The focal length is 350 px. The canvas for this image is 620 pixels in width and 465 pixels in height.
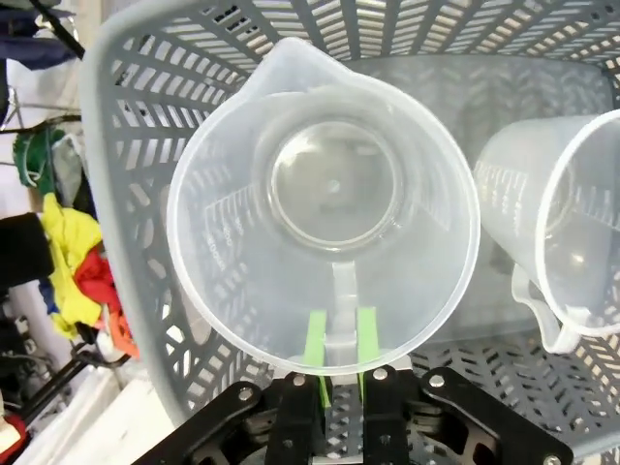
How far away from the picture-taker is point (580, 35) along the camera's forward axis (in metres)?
0.121

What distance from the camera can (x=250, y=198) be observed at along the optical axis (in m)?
0.163

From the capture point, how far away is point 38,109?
1.073 meters

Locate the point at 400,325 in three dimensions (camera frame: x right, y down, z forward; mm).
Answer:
(31, 30, 117)

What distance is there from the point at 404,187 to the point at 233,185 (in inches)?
3.49

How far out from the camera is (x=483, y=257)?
0.223 meters

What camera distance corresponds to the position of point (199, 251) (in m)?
0.111

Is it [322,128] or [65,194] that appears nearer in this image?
[322,128]

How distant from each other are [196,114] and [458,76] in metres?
0.162

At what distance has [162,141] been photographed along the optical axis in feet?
0.500

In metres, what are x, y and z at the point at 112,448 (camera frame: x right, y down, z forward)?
(-0.817, 0.861, 1.094)

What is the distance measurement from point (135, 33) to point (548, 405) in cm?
27.7

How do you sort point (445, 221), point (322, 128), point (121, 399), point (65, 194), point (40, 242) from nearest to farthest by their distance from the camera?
1. point (445, 221)
2. point (322, 128)
3. point (40, 242)
4. point (65, 194)
5. point (121, 399)

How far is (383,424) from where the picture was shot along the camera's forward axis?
0.082m

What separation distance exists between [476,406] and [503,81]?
7.75 inches

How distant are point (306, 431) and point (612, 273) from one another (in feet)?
0.833

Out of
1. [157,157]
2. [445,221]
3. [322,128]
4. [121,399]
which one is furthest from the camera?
[121,399]

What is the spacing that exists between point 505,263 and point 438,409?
0.165 metres

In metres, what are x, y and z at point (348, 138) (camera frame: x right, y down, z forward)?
(0.019, -0.053, 0.181)

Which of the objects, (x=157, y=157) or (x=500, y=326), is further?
(x=500, y=326)

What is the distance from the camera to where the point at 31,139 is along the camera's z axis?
1.066 meters

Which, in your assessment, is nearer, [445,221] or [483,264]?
[445,221]

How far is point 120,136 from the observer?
0.408 ft
